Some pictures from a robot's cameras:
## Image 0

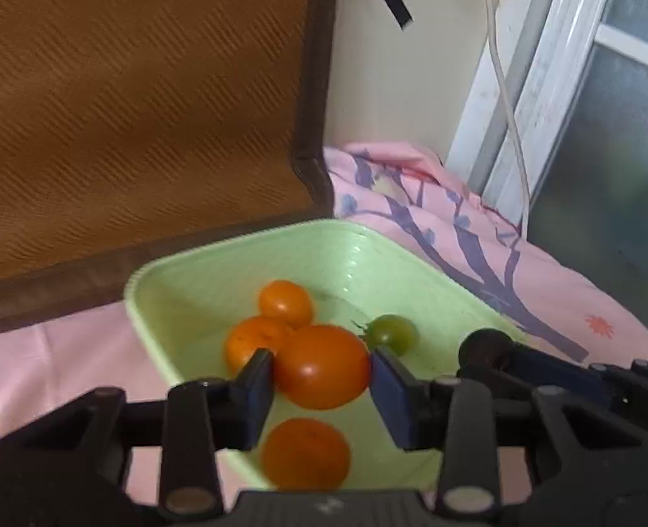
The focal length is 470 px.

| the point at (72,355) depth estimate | 236 mm. |
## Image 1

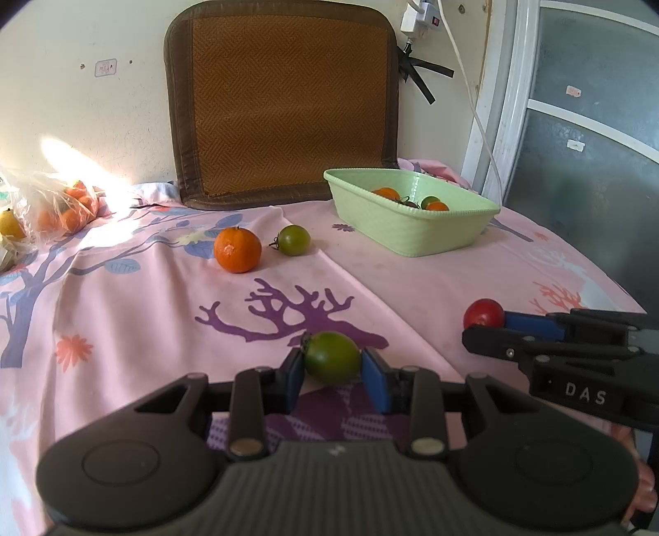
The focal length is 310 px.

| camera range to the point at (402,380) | 106 mm. |
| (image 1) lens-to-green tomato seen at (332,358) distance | 140 mm. |
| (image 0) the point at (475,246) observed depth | 420 mm. |
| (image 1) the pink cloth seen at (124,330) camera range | 163 mm. |
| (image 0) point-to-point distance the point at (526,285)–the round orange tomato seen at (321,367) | 316 mm. |
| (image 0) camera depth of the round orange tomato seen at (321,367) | 143 mm. |
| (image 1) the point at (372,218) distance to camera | 304 mm. |
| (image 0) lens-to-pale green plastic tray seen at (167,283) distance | 245 mm. |
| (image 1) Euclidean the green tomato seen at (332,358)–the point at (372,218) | 196 mm. |
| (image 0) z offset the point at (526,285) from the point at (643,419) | 244 mm. |
